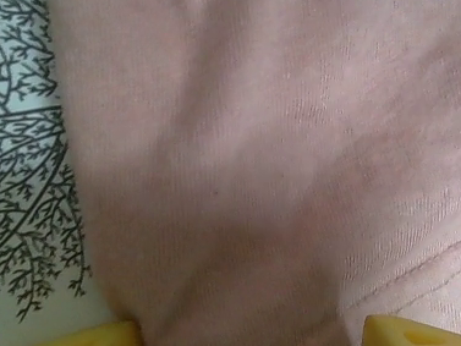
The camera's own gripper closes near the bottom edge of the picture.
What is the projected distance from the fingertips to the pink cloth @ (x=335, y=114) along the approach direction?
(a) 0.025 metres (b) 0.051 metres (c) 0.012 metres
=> (a) 0.025 metres
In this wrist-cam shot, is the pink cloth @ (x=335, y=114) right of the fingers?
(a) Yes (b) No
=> (a) Yes
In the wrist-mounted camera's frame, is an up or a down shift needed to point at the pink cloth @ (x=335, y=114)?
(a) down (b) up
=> (b) up
